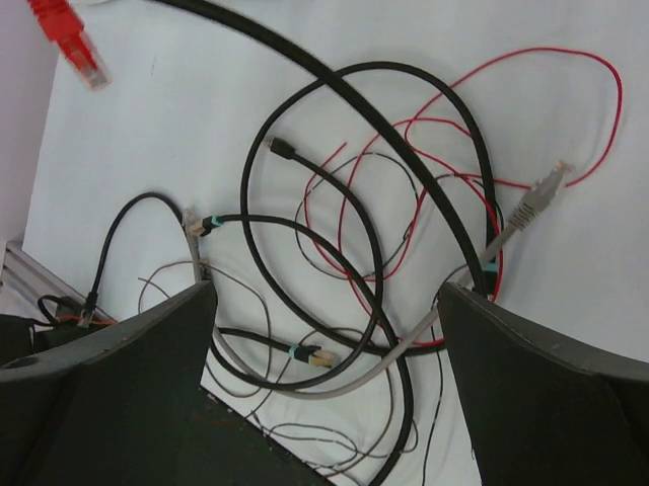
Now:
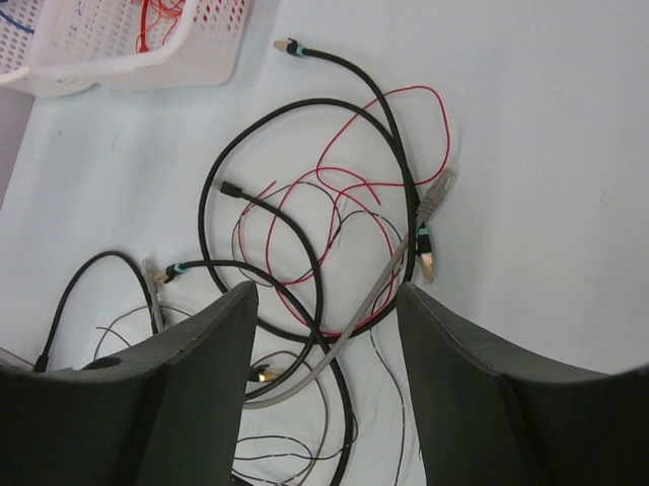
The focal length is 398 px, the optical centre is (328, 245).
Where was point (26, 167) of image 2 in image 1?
[64, 86]
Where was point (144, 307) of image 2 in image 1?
[187, 260]
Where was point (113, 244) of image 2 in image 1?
[155, 185]
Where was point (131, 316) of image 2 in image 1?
[175, 267]
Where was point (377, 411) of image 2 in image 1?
[438, 422]
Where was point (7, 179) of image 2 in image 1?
[47, 97]
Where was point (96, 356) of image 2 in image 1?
[142, 302]
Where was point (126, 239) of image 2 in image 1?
[169, 181]
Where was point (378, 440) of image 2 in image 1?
[436, 452]
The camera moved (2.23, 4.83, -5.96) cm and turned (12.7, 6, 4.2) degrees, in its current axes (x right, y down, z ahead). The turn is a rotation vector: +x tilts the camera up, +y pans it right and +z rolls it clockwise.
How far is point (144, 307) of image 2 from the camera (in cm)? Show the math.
Same point in image 1: (187, 260)
Lens distortion: small
Without the rotation = (187, 260) rotated by (-12.7, -6, -4.2) degrees = (137, 366)
Parallax in y = 366 - 307 = 59 px
Pixels from centre = 366 - 245 = 121 px
Depth = (focal length * move down - pixels from centre * move ahead) / parallax = (398 * 4.83 - 121 * (-5.96)) / 59 = (1922.34 - (-721.16)) / 59 = 2643.5 / 59 = 44.8 cm
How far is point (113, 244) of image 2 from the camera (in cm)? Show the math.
Same point in image 1: (155, 185)
Lens distortion: small
Without the rotation = (155, 185) rotated by (-12.7, -6, -4.2) degrees = (103, 288)
Parallax in y = 288 - 244 = 44 px
Pixels from centre = 288 - 245 = 43 px
Depth = (focal length * move down - pixels from centre * move ahead) / parallax = (398 * 4.83 - 43 * (-5.96)) / 44 = (1922.34 - (-256.28)) / 44 = 2178.62 / 44 = 49.5 cm
